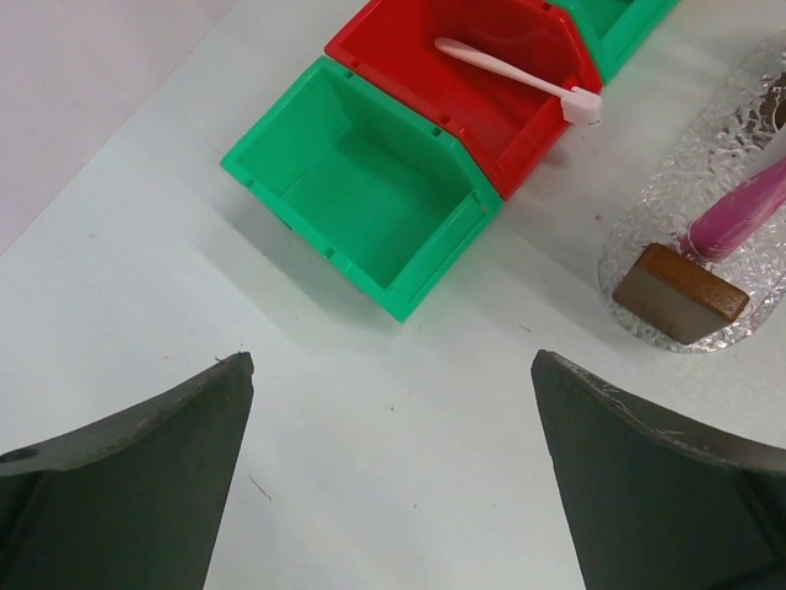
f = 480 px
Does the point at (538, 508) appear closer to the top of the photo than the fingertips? No.
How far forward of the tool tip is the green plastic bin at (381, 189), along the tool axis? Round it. Still 26 centimeters.
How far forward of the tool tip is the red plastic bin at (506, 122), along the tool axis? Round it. Still 30 centimeters.
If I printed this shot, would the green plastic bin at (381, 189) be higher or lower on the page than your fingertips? In the shot, the green plastic bin at (381, 189) appears higher than the fingertips.
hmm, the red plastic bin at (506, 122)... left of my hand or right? That's right.
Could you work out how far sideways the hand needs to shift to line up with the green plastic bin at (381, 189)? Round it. Something like 1 centimeter to the left.
